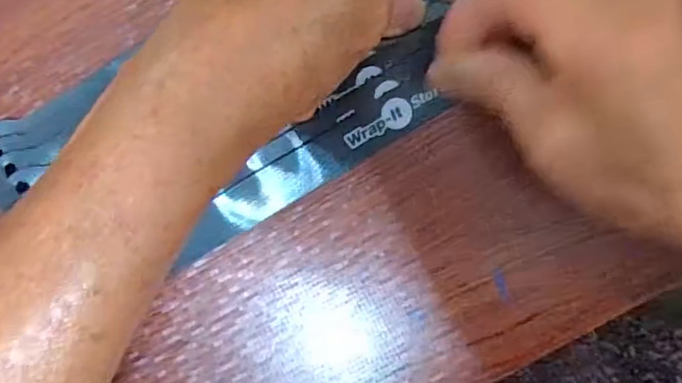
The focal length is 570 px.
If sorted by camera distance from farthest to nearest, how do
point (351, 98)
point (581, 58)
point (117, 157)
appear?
1. point (351, 98)
2. point (581, 58)
3. point (117, 157)

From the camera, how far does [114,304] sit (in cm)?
14.8

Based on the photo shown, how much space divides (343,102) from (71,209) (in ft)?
0.391

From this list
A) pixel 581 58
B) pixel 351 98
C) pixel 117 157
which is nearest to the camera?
pixel 117 157

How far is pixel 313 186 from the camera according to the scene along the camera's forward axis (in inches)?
9.54

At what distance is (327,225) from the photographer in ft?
0.819

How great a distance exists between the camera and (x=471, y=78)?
209 millimetres

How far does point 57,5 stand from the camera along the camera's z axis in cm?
23.6

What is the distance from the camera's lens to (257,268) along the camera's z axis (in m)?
0.248

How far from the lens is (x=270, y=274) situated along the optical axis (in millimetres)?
249

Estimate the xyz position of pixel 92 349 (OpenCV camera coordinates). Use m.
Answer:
(-0.063, 0.039, 0.150)

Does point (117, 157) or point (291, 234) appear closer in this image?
point (117, 157)

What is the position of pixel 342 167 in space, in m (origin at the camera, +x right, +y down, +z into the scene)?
(0.000, -0.011, 0.242)

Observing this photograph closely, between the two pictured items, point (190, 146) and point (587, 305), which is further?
point (587, 305)

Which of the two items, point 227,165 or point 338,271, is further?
point 338,271

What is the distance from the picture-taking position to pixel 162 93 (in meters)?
0.148

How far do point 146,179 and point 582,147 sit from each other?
0.133 metres

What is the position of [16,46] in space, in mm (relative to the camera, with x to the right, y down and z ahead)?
(-140, -63, 238)

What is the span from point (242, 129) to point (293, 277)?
11.2 cm

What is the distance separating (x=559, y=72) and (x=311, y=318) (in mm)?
144

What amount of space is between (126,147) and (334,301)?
5.29 inches

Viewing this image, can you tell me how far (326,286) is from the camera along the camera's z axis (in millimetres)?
253
